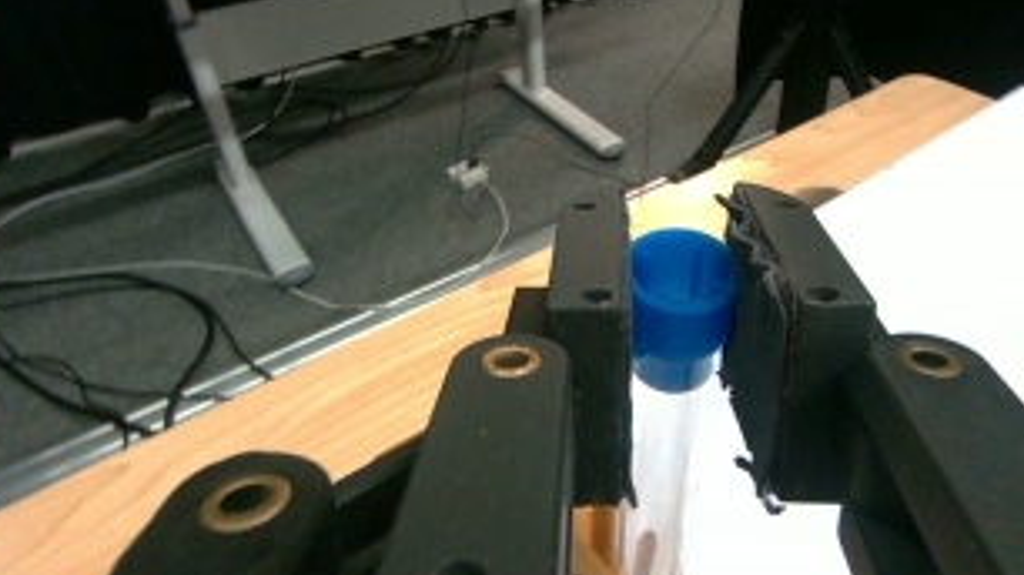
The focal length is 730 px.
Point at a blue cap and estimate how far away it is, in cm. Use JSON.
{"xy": [680, 259], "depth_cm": 10.0}
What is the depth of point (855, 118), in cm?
61.2
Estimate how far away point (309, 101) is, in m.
1.907
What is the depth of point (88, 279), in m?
1.362
